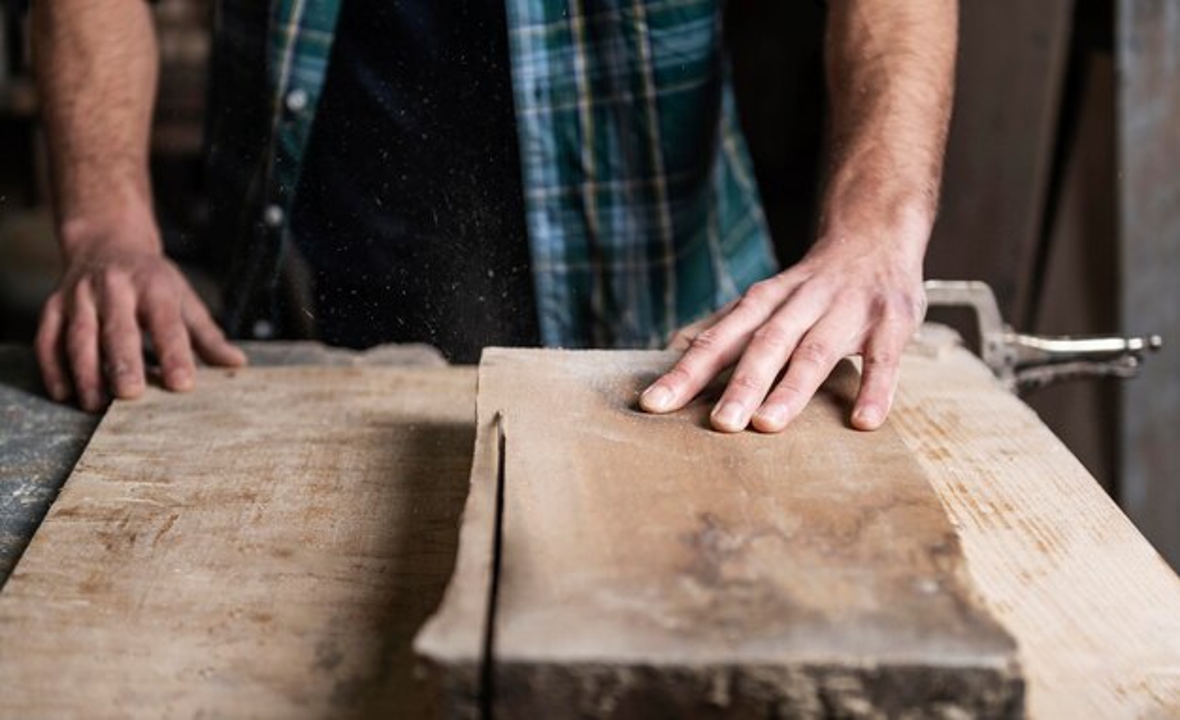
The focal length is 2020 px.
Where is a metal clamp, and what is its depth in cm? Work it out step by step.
Location: (1037, 349)
Endpoints: (930, 306), (1137, 374)
Apparent size = sqrt((1137 - 930)^2 + (374 - 306)^2) = 218 px
Actual size: about 13.5 cm
Distance = focal length * actual size / apparent size = 2020 * 13.5 / 218 = 125.1 cm
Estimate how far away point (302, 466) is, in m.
1.06
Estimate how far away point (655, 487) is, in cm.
93.1
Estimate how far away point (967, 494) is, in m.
1.04
